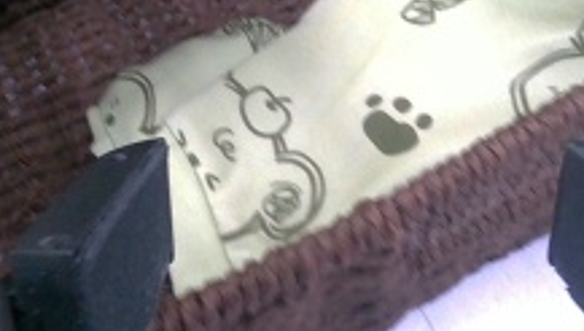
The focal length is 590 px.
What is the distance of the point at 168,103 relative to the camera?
0.235 m

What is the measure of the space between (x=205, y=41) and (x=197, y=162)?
59 mm

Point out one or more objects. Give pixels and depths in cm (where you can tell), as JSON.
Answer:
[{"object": "cloth", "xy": [372, 98], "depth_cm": 23.6}, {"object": "basket wall", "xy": [493, 205]}]

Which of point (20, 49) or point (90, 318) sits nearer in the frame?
point (90, 318)

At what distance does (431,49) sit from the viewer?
246 millimetres

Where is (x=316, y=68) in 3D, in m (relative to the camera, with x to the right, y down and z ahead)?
(0.010, -0.040, 0.242)

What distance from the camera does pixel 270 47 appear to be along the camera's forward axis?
0.793ft

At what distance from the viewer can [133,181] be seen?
0.282ft

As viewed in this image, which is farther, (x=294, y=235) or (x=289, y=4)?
(x=289, y=4)

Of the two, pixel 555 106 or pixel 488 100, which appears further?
pixel 488 100

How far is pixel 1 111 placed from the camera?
11.85 inches

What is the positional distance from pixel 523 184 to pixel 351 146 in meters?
0.089

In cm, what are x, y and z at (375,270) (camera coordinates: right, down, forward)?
(2.1, 2.6, 14.4)

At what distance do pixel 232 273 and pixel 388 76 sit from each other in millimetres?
144

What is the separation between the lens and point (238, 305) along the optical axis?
0.119 m

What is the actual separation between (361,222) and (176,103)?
0.132 m

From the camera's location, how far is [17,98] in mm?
305

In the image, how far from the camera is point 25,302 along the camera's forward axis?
6.9 cm
